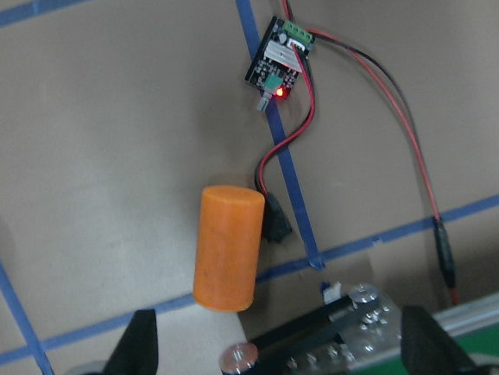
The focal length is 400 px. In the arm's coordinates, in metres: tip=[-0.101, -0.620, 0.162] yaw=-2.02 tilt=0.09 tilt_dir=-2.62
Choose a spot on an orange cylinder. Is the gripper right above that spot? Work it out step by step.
Orange cylinder: pixel (231, 210)
Spot straight below the gripper: (250, 227)
Error right in the image ≈ -0.013 m
Error up in the image ≈ 0.014 m
Image right, in the arm's axes = (cos(yaw), sin(yaw)) = (cos(-2.02), sin(-2.02)) = (-0.434, -0.901)
Image up, in the arm's axes = (-sin(yaw), cos(yaw)) = (0.901, -0.434)
Move = error right · image right + error up · image up = -0.013 · (-0.434, -0.901) + 0.014 · (0.901, -0.434) = (0.018, 0.006) m
Goal = tip + move = (-0.101, -0.620) + (0.018, 0.006) = (-0.083, -0.614) m
Length of the move = √(0.018² + 0.006²) = 0.019 m
Lined up (within 0.02 m)? 0.019 < 0.02, so yes
